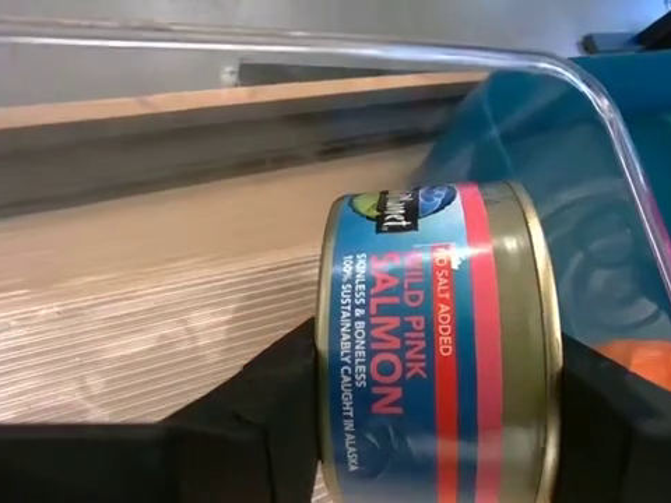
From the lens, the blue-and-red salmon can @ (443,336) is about 7.9cm away.
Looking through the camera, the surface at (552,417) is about 7.4cm away.
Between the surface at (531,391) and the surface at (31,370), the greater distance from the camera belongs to the surface at (31,370).
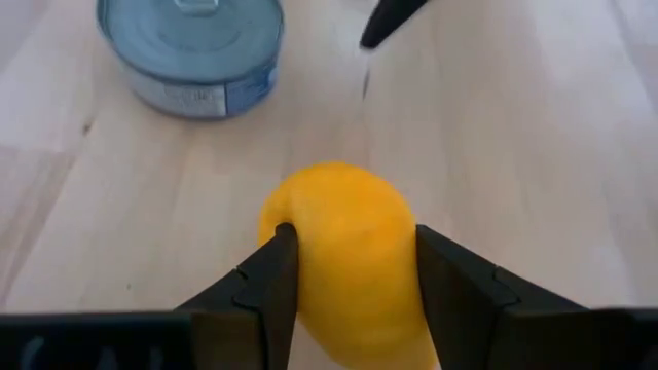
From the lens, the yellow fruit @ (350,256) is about 9.3cm away.
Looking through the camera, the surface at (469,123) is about 21.2cm away.
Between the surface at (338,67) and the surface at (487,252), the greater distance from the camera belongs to the surface at (338,67).
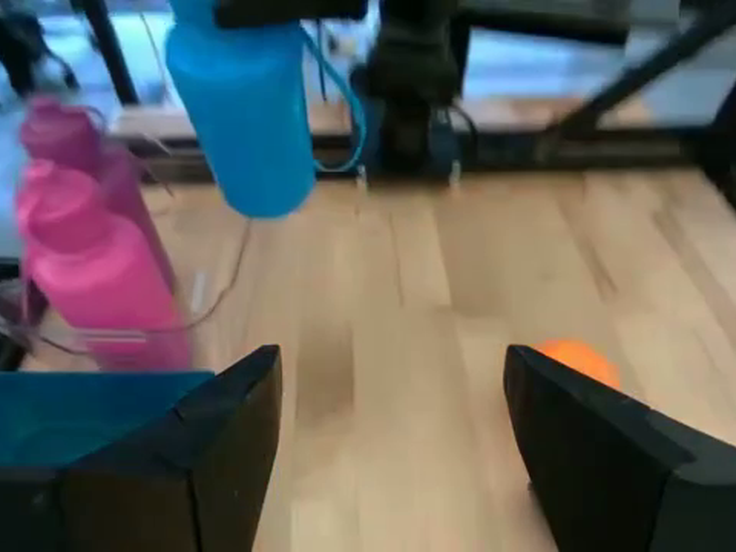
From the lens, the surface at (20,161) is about 201.0cm away.
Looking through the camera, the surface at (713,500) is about 5.3cm away.
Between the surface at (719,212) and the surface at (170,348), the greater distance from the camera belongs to the surface at (719,212).
